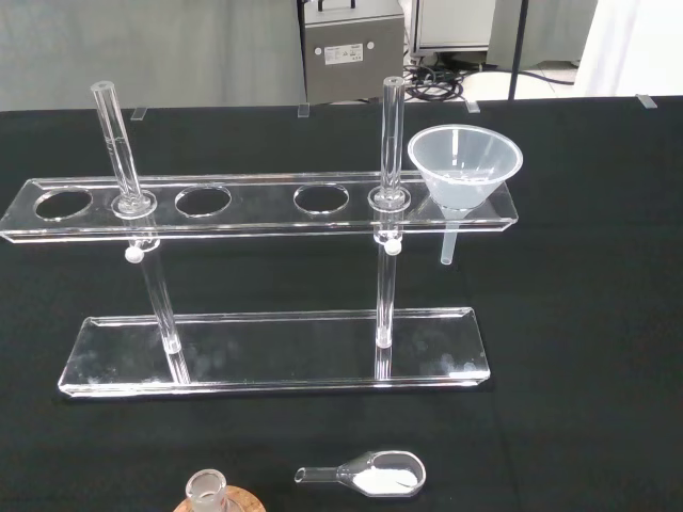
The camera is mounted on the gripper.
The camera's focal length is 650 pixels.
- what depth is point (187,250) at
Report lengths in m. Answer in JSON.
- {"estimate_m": 0.77}
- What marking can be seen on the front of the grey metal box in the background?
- A white label with dark print.
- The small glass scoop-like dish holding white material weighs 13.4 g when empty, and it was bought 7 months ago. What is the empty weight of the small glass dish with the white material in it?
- It weighs 13.4 g when empty.
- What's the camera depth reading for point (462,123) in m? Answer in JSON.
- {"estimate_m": 1.01}
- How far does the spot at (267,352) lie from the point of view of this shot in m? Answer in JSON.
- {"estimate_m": 0.65}
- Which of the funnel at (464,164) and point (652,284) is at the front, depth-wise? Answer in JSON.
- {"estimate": "funnel at (464,164)"}
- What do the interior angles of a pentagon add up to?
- The interior angles of a pentagon add up to 540 degrees.
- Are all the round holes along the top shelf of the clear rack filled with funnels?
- No, some of the holes are empty.
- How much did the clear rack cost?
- Can't tell from the photo.
